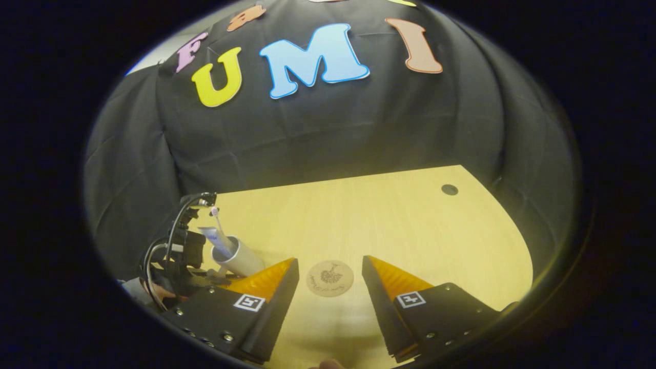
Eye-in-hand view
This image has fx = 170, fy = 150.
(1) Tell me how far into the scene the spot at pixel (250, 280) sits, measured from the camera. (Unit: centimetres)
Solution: 9.4 cm
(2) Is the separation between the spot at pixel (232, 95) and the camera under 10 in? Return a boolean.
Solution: false
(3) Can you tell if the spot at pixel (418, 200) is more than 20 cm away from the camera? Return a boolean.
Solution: true
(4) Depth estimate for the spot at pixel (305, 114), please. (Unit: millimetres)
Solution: 510 mm
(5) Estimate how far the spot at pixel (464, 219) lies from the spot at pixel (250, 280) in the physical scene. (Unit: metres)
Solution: 0.435 m
